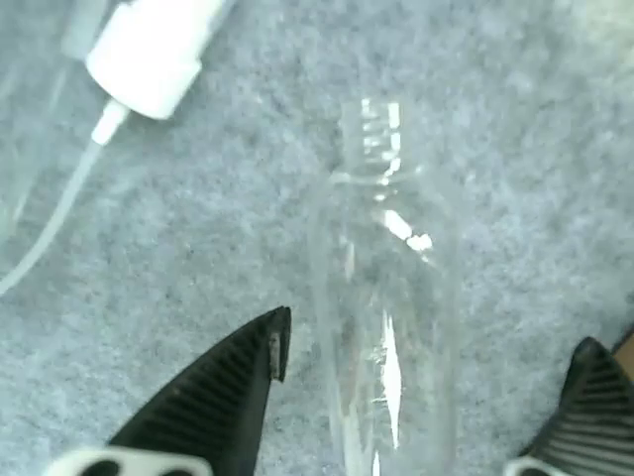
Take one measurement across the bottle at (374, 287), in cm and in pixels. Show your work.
Physical size: about 4.9 cm
Edge pixels: (313, 287), (456, 287)
Size in the image = 456 - 313 = 143 px
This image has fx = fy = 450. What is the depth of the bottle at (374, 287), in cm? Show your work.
Distance = focal length * physical size / size in the image = 450 * 4.9 / 143 = 15.4 cm
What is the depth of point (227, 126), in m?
0.132
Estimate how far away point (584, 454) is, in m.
0.075
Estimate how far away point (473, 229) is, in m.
0.144
